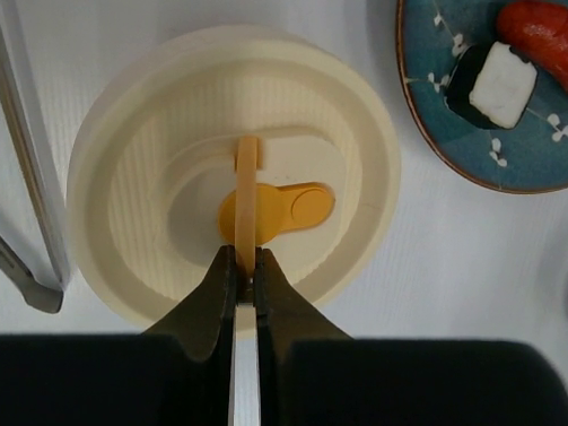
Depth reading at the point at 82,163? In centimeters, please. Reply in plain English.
From the lens, the point at 82,163 is about 11.8 cm away.
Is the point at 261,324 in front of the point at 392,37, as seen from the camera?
Yes
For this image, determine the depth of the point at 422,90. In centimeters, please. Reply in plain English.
The distance between the lens and the point at 422,90 is 25.0 cm.
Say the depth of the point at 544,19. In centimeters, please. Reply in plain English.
The point at 544,19 is at a depth of 24.3 cm.
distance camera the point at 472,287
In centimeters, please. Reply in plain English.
The estimated depth of the point at 472,287 from the camera is 34.6 cm.
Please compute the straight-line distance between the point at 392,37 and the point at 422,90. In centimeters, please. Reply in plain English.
The straight-line distance between the point at 392,37 and the point at 422,90 is 3.9 cm.
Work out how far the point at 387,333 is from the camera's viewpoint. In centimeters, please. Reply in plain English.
The photo places the point at 387,333 at a depth of 34.3 cm.
